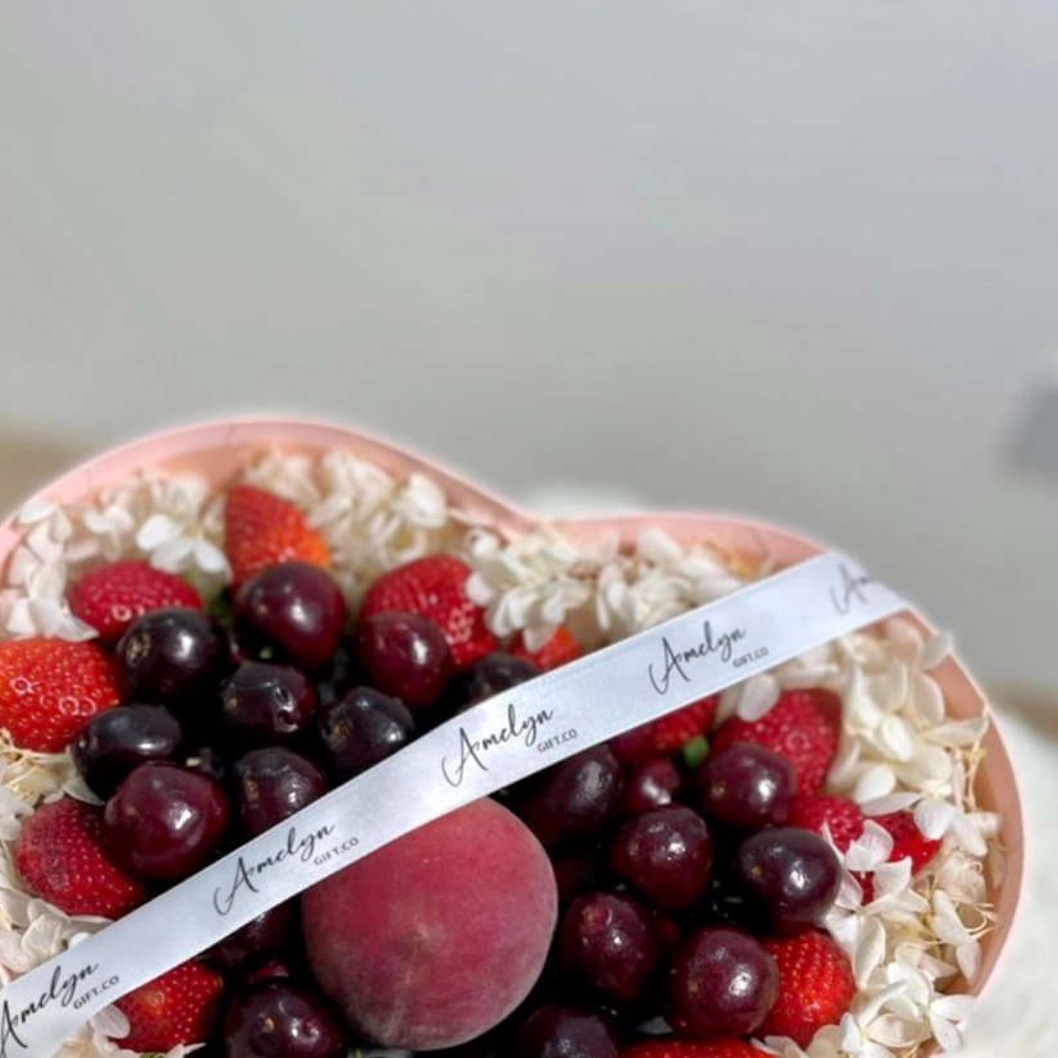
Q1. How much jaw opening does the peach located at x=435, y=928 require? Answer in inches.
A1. 2.4

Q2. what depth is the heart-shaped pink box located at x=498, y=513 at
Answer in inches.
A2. 23.2

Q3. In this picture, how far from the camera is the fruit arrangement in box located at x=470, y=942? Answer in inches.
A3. 19.6

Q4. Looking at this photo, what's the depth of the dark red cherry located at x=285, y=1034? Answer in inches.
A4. 19.5

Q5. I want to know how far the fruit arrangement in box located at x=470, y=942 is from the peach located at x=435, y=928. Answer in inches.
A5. 0.3

